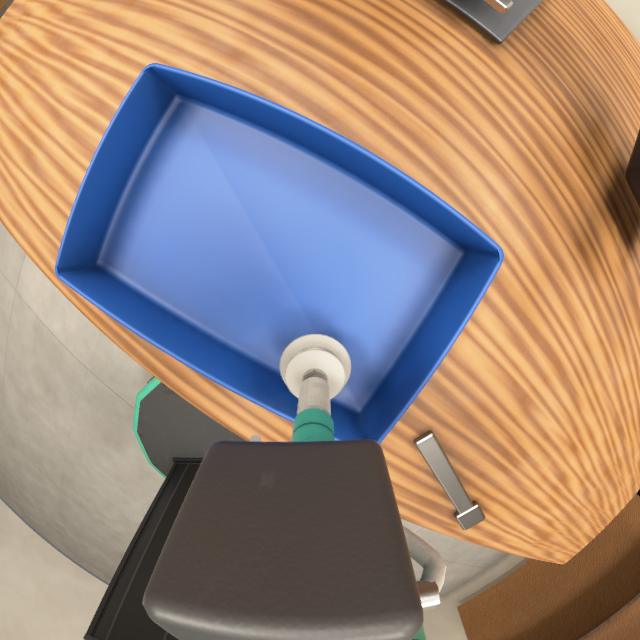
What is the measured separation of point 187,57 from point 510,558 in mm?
2782

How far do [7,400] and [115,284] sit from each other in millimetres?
2043

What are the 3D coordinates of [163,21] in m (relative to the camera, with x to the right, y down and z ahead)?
(-0.141, -0.270, 0.149)

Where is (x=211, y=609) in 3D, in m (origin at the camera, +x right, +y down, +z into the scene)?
(-0.011, 0.030, 0.020)

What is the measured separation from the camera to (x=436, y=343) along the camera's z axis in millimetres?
183

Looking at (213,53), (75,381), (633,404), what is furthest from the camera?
(75,381)

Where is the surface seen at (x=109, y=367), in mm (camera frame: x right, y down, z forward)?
(-867, 196, 1026)

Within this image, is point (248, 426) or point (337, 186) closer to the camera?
point (337, 186)

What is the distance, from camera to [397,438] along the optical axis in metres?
0.250

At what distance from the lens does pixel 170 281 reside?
8.11 inches

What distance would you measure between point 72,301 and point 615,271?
55.0cm

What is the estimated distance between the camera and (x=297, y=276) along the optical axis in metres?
0.207

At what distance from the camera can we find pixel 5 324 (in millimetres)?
970

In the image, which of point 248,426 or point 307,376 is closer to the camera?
point 307,376

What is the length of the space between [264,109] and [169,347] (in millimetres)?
153

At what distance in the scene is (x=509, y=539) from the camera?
31.4cm

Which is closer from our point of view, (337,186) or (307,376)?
(307,376)

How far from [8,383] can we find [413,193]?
6.966 feet

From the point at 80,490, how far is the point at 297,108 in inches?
85.83

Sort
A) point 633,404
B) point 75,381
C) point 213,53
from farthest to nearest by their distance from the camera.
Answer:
point 75,381 > point 633,404 > point 213,53

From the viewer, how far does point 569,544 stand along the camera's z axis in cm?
35.2

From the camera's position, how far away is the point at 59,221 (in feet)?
0.638

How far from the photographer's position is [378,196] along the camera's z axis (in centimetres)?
19.3
